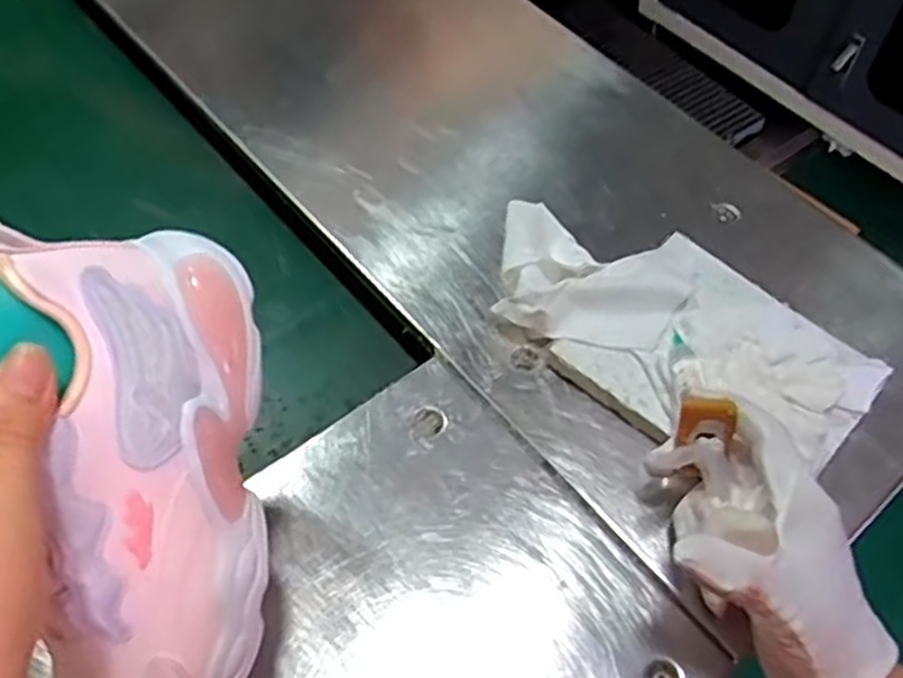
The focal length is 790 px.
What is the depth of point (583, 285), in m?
0.486
